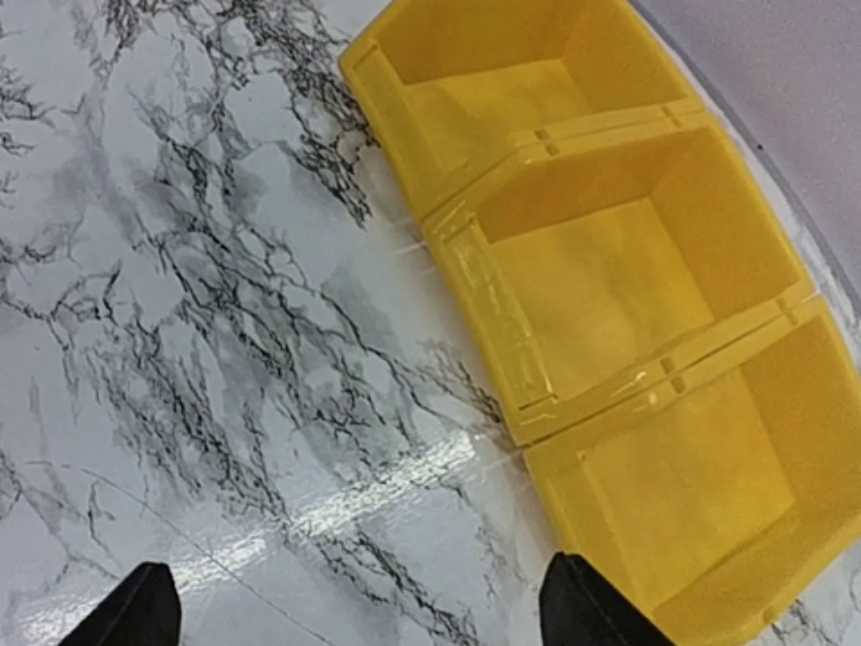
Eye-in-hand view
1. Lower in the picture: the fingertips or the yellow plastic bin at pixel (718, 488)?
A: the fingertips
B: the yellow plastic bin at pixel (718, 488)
A: the fingertips
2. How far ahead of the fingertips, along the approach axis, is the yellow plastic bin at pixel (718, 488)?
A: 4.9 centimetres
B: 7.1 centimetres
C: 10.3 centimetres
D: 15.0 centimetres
D: 15.0 centimetres
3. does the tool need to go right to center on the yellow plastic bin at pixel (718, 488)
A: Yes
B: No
A: Yes
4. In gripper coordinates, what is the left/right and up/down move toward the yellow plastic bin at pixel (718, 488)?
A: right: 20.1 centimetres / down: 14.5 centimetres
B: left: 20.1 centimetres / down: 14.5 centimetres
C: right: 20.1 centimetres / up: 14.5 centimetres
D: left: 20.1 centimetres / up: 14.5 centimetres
A: right: 20.1 centimetres / down: 14.5 centimetres
